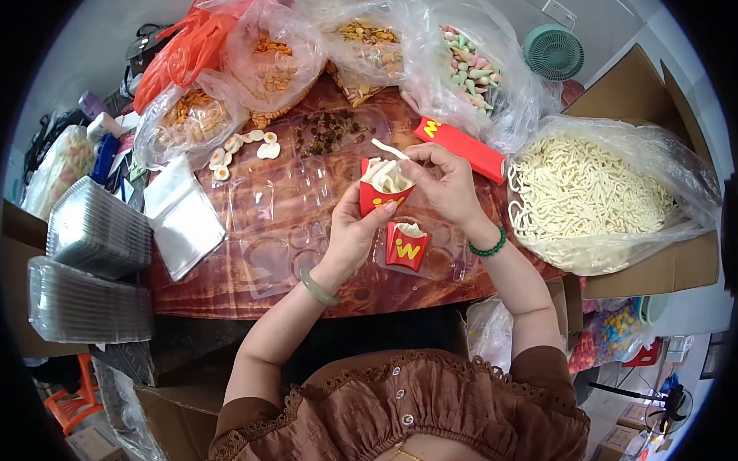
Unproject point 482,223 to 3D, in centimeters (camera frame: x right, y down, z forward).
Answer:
(14.4, -0.9, 28.2)

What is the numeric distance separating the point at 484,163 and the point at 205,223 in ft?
1.977

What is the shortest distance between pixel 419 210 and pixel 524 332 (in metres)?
0.295

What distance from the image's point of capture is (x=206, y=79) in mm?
344

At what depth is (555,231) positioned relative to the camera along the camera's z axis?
1.465 feet

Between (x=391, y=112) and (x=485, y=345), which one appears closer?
(x=391, y=112)

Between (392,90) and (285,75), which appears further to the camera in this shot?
(392,90)

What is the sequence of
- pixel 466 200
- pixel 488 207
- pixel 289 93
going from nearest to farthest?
pixel 466 200
pixel 289 93
pixel 488 207

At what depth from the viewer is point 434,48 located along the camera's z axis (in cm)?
37.0

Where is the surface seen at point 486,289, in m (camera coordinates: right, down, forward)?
(0.244, 0.122, 0.450)

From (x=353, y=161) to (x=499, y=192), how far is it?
0.339 m

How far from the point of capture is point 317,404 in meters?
0.204

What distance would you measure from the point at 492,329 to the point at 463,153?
1.848 feet

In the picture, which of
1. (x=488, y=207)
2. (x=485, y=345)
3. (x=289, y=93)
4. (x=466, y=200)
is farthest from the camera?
(x=485, y=345)

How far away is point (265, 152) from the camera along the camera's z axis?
451 millimetres

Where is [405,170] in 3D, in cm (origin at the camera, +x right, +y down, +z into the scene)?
(4.4, -7.3, 28.6)

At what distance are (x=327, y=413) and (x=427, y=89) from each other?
21.76 inches

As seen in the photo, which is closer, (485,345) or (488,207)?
(488,207)

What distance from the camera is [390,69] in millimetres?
449

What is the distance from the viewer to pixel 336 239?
1.007 feet

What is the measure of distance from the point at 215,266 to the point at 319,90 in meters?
0.462

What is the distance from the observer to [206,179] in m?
0.437

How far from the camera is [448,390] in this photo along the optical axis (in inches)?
8.28
